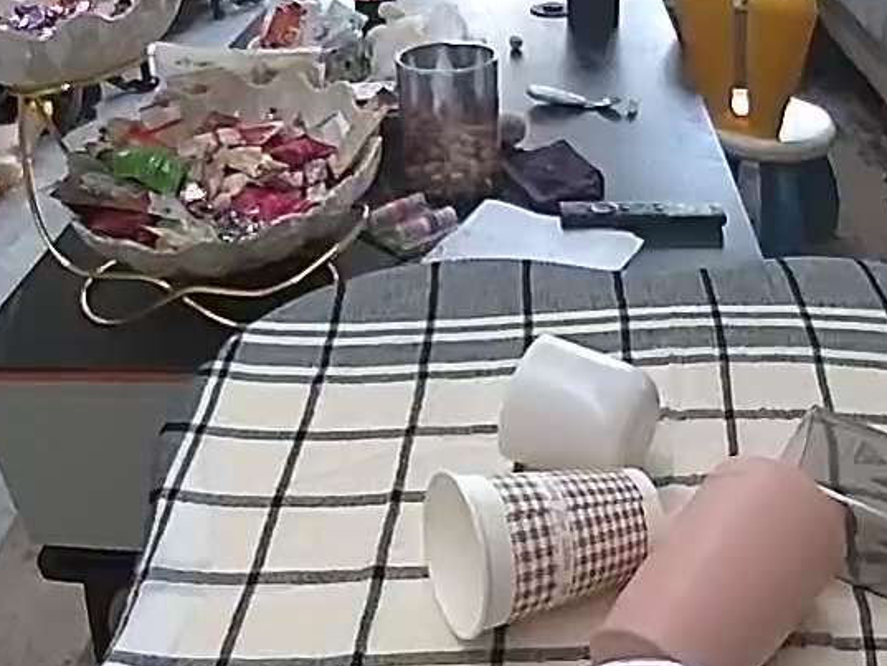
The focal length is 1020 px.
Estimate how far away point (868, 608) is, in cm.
43.8
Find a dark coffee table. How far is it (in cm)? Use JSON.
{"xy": [101, 347], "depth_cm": 83.1}
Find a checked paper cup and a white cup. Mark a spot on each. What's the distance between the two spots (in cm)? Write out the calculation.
Checked paper cup: at (537, 544), depth ≈ 41.4 cm
White cup: at (580, 399), depth ≈ 48.8 cm
Offset across the image ≈ 6.9 cm
Depth offset = 48.8 - 41.4 = 7.4 cm
Total distance = √(offset across the image² + depth offset²) = √(6.9² + 7.4²) = 10.1 cm
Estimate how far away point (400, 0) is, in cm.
165.2
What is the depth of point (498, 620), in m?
0.417
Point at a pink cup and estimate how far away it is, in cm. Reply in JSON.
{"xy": [719, 566], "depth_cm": 38.7}
